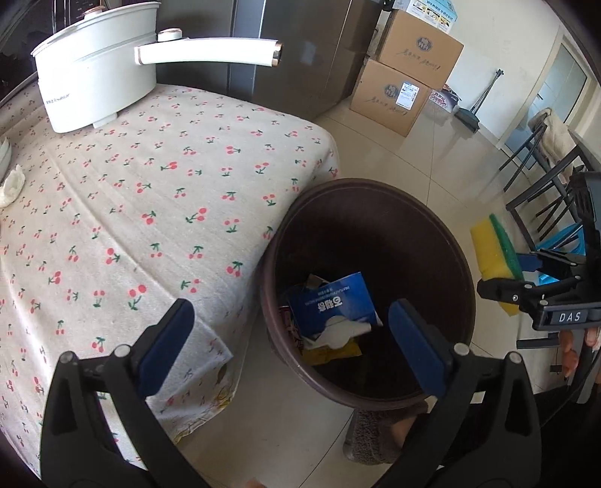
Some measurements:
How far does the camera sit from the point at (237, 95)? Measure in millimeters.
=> approximately 423 millimeters
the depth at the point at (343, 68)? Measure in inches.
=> approximately 28.8 inches
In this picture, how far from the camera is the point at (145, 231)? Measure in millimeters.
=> approximately 153 millimeters
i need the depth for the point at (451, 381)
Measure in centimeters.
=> approximately 4.9 centimeters
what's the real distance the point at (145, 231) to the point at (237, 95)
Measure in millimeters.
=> approximately 403 millimeters
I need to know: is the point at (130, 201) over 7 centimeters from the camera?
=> yes
